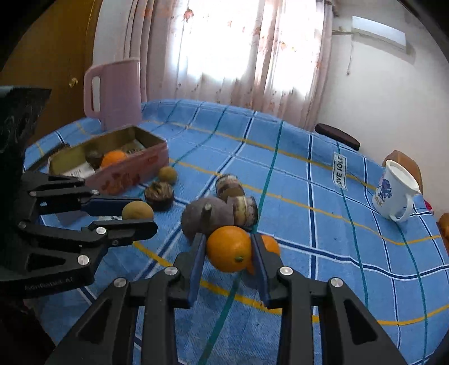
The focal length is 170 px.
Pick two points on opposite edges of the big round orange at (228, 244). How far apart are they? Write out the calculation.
Physical size ≈ 3.2 cm
Opposite edges: (228, 225), (228, 272)
Apparent size = 272 − 225 = 47 px
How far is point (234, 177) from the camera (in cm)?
21.6
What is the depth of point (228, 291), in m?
0.133
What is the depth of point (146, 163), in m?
0.225
